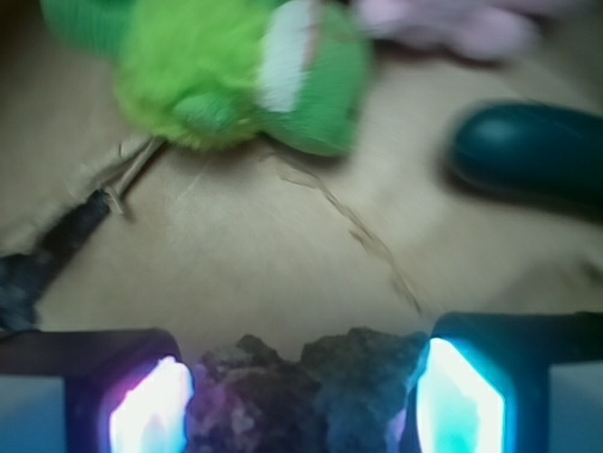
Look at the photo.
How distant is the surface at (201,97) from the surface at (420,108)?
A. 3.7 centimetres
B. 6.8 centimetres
B

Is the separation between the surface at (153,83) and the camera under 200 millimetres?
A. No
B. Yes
B

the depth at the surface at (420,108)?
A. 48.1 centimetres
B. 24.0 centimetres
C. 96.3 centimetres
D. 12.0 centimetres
D

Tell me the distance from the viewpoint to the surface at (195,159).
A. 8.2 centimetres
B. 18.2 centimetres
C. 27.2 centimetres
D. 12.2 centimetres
D

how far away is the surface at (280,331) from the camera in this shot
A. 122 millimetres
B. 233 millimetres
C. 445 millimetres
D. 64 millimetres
A

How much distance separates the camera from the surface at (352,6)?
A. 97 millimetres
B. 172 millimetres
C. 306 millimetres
A

